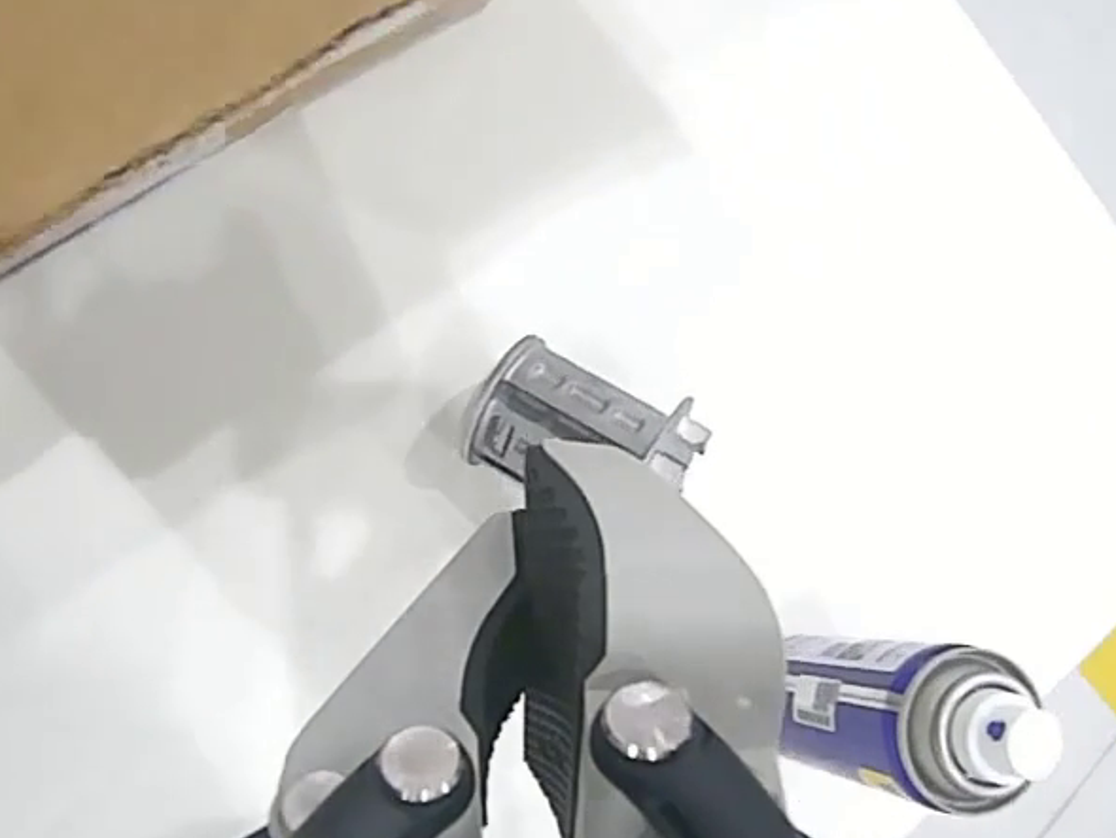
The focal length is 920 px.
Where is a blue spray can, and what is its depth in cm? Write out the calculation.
Pixel: (944, 727)
Edge pixels: (916, 803), (926, 644)
Apparent size = sqrt((926 - 916)**2 + (803 - 644)**2) = 159 px
Physical size ~ 4.0 cm
Distance = focal length * physical size / apparent size = 920 * 4.0 / 159 = 23.1 cm
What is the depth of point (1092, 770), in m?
1.044
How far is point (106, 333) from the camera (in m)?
0.291
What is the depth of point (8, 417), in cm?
28.3
